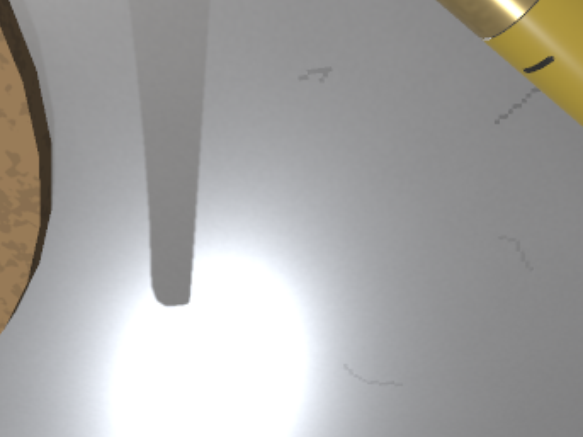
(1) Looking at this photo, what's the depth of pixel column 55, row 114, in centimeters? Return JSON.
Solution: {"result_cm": 9.4}
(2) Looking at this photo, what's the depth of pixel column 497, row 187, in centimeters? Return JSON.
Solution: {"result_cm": 9.3}
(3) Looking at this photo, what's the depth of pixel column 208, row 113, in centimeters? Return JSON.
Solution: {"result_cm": 9.2}
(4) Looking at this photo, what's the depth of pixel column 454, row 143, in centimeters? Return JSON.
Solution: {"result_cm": 9.1}
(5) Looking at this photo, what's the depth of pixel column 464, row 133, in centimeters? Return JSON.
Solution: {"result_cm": 9.0}
